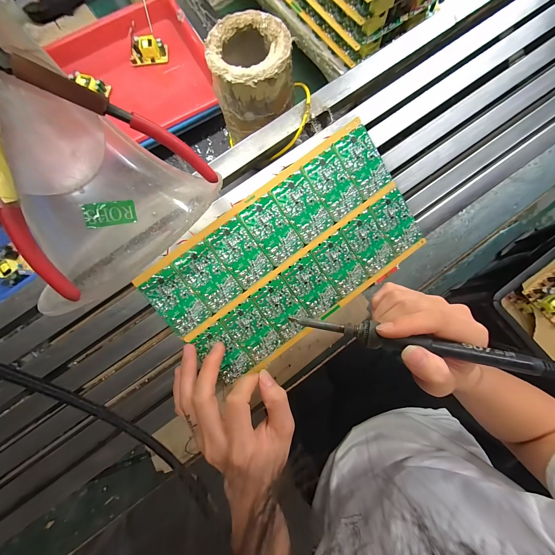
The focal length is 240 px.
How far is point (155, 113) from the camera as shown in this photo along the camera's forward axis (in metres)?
0.403

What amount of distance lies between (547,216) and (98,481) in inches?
70.90

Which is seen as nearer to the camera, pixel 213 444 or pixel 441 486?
pixel 213 444

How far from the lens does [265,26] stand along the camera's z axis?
26.9cm

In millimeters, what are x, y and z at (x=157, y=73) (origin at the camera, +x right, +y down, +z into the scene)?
(-211, -359, 422)

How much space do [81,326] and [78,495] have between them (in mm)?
243

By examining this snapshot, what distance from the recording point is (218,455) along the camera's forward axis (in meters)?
0.198

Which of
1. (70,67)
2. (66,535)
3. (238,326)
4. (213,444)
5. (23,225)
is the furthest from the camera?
(70,67)

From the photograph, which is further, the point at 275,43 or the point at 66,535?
the point at 66,535

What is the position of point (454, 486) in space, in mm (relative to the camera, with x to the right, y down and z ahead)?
(192, 227, 261)

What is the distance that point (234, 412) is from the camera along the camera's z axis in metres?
0.199

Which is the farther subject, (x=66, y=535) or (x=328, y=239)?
(x=66, y=535)

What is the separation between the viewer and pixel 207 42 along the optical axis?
26.5 centimetres

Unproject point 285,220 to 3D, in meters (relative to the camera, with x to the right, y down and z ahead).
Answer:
(0.007, -0.056, 0.234)

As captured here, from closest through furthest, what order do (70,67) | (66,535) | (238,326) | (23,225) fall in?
(23,225) < (238,326) < (66,535) < (70,67)

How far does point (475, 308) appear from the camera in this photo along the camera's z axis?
501 mm

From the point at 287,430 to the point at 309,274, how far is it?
15.0 cm

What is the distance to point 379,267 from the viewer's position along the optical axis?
25.7cm

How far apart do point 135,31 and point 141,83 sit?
0.251 ft

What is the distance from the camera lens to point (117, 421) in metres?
0.142

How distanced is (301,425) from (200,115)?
0.596 metres

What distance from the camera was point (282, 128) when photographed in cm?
28.8

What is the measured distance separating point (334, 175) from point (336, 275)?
99 mm
